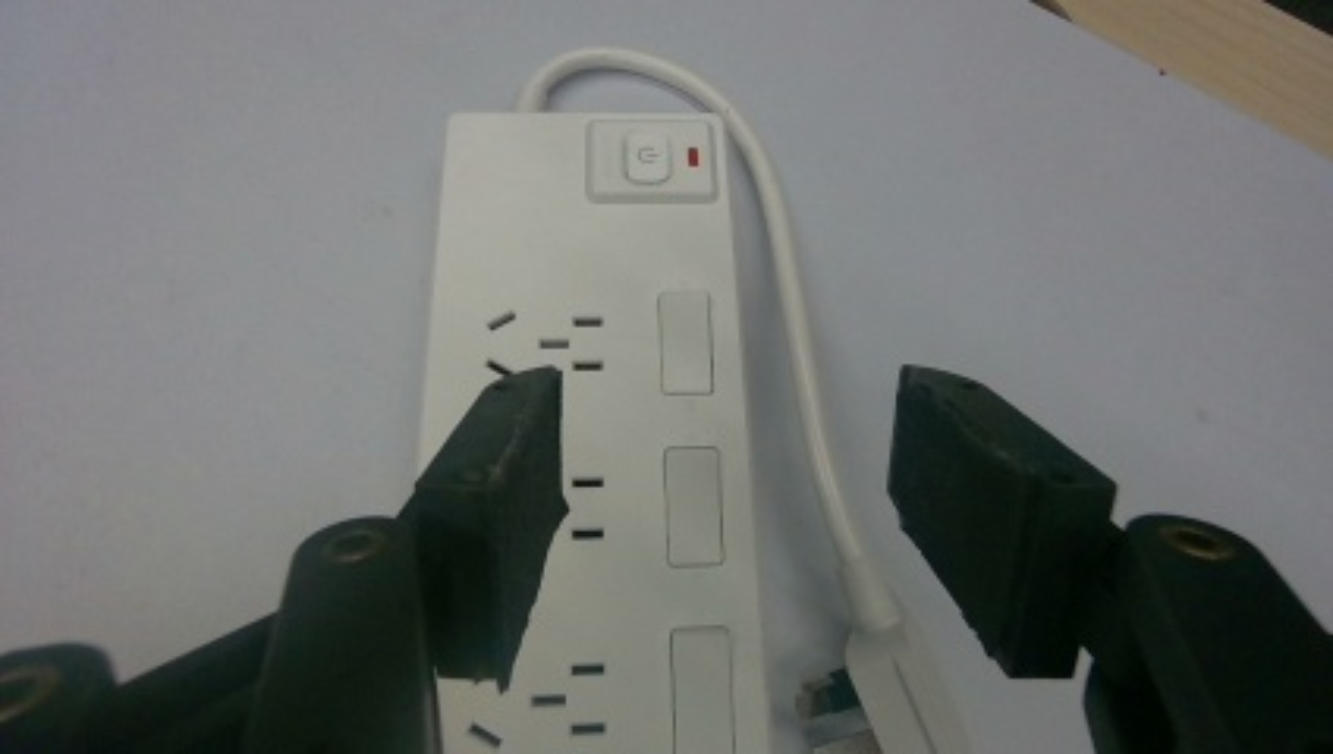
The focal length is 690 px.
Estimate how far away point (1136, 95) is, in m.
0.25
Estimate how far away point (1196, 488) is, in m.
0.20
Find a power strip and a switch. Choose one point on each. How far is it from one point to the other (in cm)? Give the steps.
Power strip: at (586, 262), depth ≈ 19.2 cm
Switch: at (693, 463), depth ≈ 17.5 cm
Difference in the image plane ≈ 6.2 cm
Depth difference = 19.2 − 17.5 = 1.7 cm
Straight-line distance = √(difference in the image plane² + depth difference²) = √(6.2² + 1.7²) = 6.4 cm
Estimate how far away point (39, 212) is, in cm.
21.5
